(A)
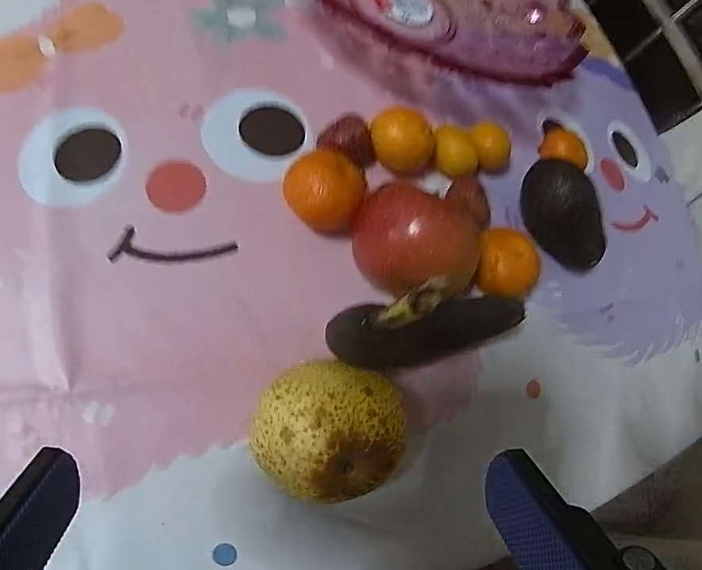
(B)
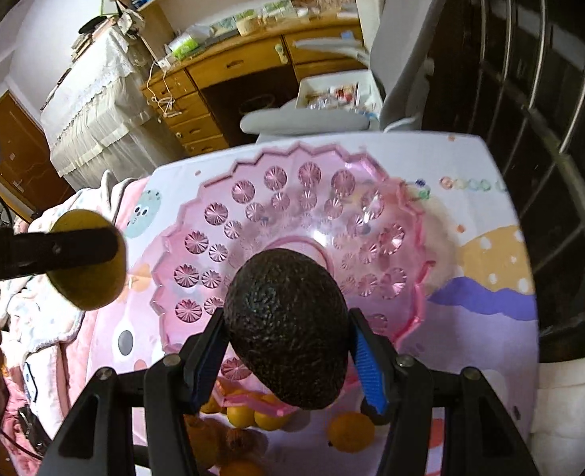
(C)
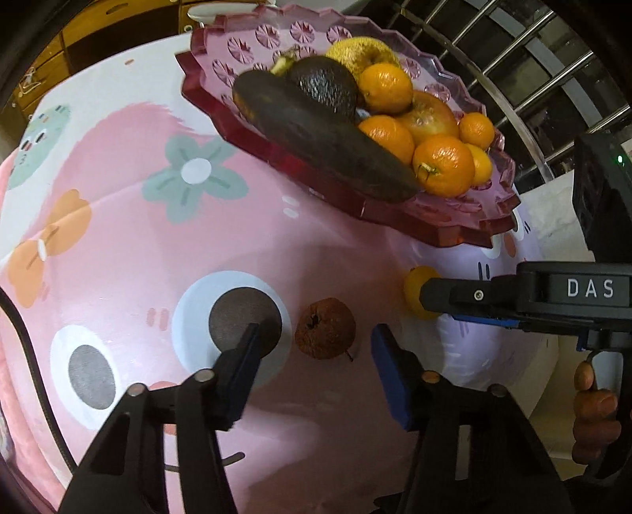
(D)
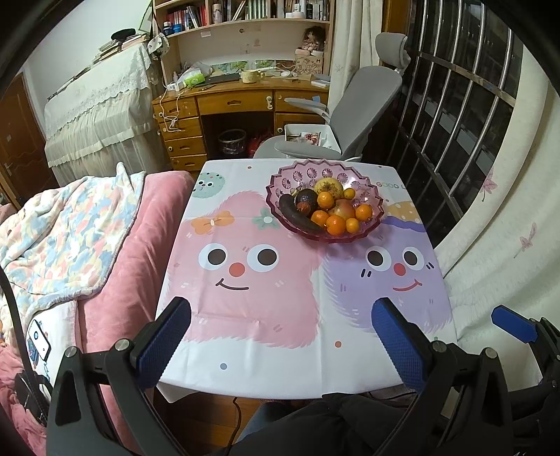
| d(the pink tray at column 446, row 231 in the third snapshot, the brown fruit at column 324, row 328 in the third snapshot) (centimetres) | 7.3 |
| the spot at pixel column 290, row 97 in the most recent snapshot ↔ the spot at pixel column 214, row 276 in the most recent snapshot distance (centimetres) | 114.9 |
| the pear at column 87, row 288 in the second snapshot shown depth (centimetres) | 9.8 |
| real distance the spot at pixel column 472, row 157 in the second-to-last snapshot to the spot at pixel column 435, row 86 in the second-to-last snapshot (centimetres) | 14.3 |
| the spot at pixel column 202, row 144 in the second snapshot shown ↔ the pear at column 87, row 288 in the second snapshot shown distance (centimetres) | 145.7 |
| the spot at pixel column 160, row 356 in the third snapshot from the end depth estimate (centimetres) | 26.3 |
